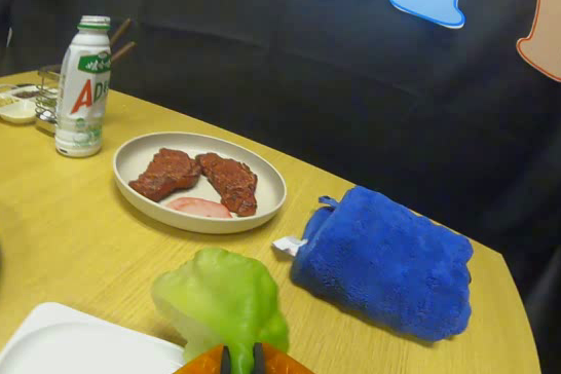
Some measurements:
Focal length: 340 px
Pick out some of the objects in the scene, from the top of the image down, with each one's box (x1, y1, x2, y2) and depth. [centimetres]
1. white bottle: [54, 15, 111, 157], 32.5 cm
2. white oval plate: [114, 133, 287, 233], 39.6 cm
3. brown meat piece: [128, 148, 201, 202], 38.1 cm
4. brown meat piece: [196, 153, 258, 217], 39.5 cm
5. blue towel: [291, 187, 473, 341], 27.2 cm
6. pink ham slice: [166, 197, 232, 219], 35.1 cm

